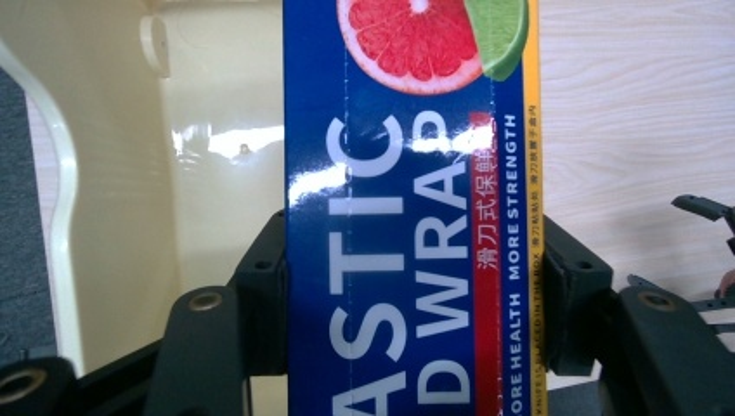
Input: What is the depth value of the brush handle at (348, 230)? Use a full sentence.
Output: This photo doesn't show any brush handle.
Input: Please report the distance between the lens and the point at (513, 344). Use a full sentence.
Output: The point at (513, 344) sits 7.8 cm from the camera.
